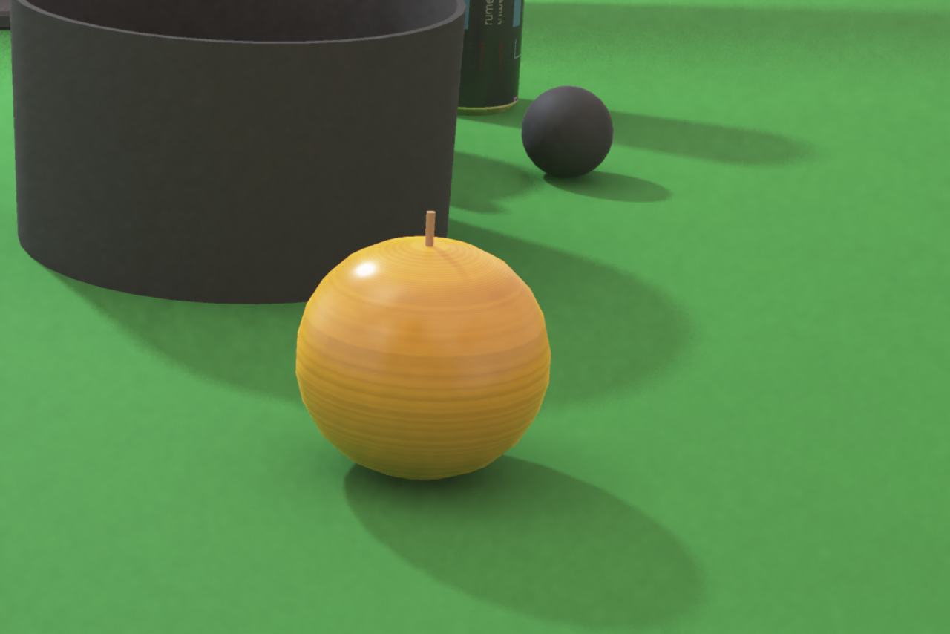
Measured from the camera, the ball at (567, 131) is ninety-nine centimetres away.
The spot at pixel (755, 40) lies at a distance from the spot at pixel (484, 243) of about forty-four centimetres.
Between the spot at pixel (755, 40) and the spot at pixel (308, 298), the object deeper in the scene is the spot at pixel (755, 40).
From the lens, the spot at pixel (467, 266) is about sixty-seven centimetres away.
